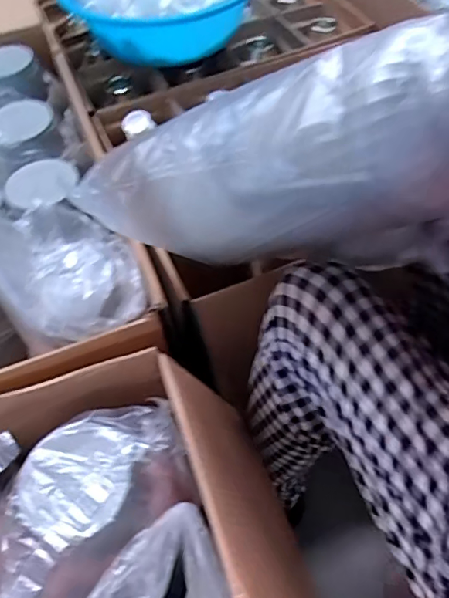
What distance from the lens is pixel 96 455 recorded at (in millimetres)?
436

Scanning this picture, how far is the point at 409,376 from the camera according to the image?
0.410 m

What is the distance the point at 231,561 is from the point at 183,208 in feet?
0.960

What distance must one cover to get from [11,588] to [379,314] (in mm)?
377

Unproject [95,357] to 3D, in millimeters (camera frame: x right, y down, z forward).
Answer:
(-136, 60, 509)

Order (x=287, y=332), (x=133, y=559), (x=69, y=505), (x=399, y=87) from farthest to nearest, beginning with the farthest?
(x=287, y=332) > (x=69, y=505) > (x=133, y=559) > (x=399, y=87)

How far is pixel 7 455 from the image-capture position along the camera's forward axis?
0.418 meters

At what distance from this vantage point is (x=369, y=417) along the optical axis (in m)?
0.411

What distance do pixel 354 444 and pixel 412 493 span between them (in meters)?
0.056

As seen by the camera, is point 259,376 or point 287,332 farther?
point 259,376

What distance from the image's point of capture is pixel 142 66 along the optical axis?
2.876ft

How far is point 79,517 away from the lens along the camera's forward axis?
411 millimetres

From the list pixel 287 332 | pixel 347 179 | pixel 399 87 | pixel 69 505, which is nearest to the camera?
pixel 399 87

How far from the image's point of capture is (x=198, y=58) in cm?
85.9

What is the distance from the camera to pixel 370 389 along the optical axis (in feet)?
1.352

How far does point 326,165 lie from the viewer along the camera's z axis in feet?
1.140

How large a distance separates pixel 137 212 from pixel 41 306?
130 millimetres

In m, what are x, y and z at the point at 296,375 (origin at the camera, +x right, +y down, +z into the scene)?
(0.070, 0.074, 0.482)

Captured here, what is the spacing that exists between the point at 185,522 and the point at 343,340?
0.202 meters

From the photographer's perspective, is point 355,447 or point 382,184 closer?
point 382,184

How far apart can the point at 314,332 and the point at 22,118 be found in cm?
56.3

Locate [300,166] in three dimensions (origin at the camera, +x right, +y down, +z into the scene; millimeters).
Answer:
(57, -101, 358)

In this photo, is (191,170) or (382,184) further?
(191,170)
